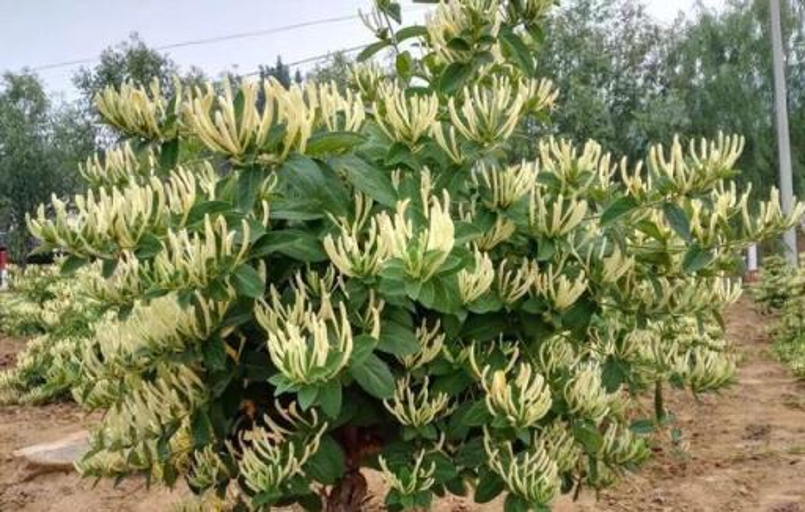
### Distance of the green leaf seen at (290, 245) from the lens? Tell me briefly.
Depth: 147 cm.

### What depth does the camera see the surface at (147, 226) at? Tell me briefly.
140 cm or so.

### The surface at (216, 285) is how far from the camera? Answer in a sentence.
That's 140 cm.

